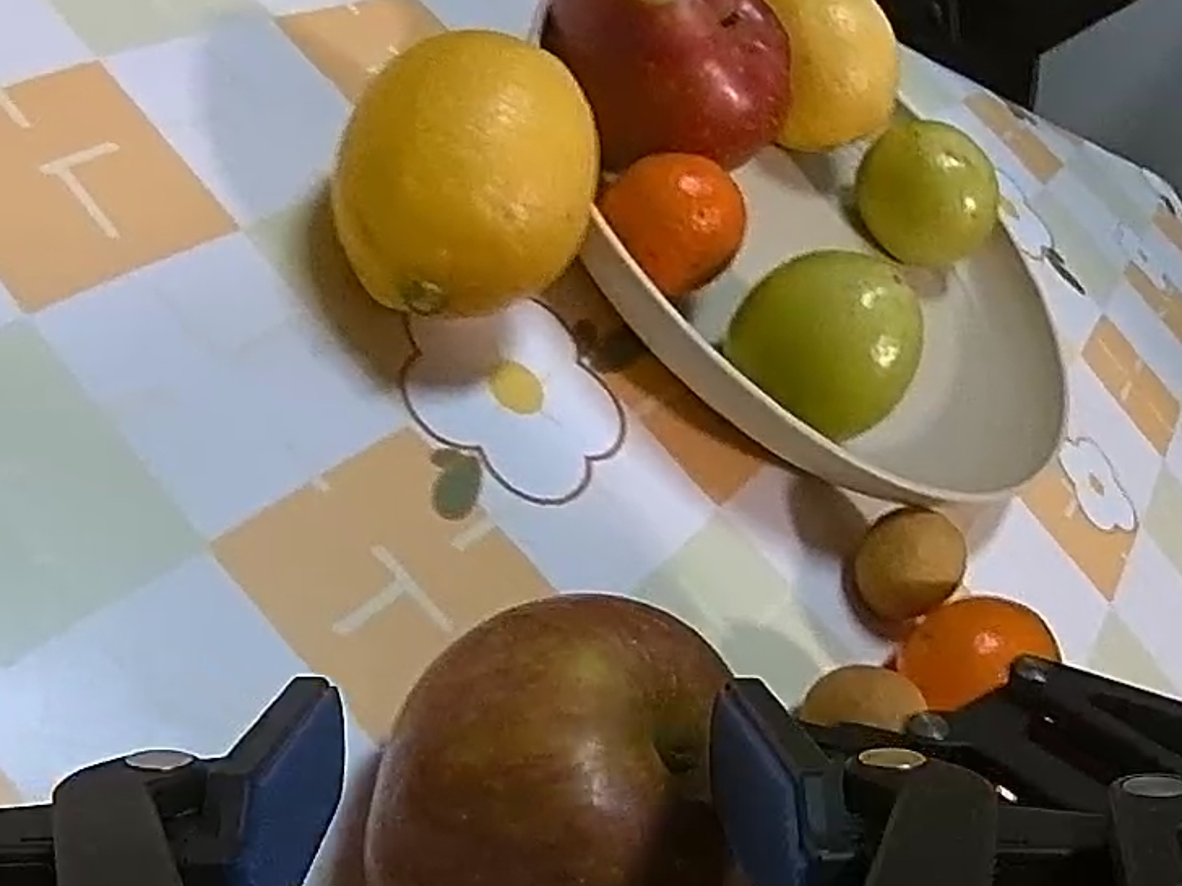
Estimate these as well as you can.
(1) Which side of the image centre is crowded by the cream plate at (983, 419), right or left?
Solution: Right.
(2) Turning the photo upside down by spinning it 180 degrees, on which side would the cream plate at (983, 419) appear, right or left?
Solution: Left.
(3) For a person facing the camera, which one is on their right, the lemon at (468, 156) or the red apple at (676, 54)?
Solution: The lemon.
(4) Which sideways nudge to the red apple at (676, 54) is the risky one with the lemon nearby, right or left from the camera's view?
Solution: Left.
(5) Stretching a string straight from the camera to each, which of the red apple at (676, 54) or the brownish-red apple at (541, 823) needs more string?
Solution: The red apple.
(6) Suppose a sound pulse were emitted from the camera. Which would it hit sooner, the lemon or the brownish-red apple at (541, 823)?
Solution: The brownish-red apple.
